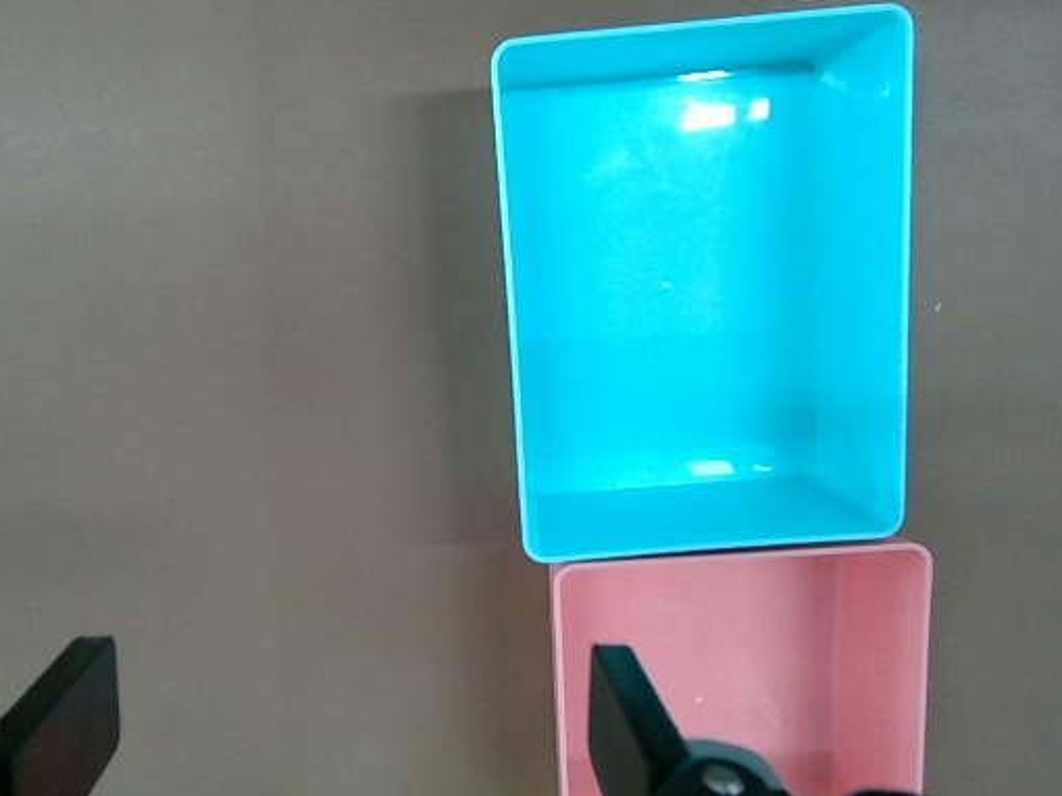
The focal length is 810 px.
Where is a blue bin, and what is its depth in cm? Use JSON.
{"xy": [706, 171], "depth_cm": 56.8}
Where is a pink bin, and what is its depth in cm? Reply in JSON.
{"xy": [786, 655], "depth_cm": 62.5}
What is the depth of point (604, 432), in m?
0.602
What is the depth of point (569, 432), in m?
0.603
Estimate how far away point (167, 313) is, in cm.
59.6
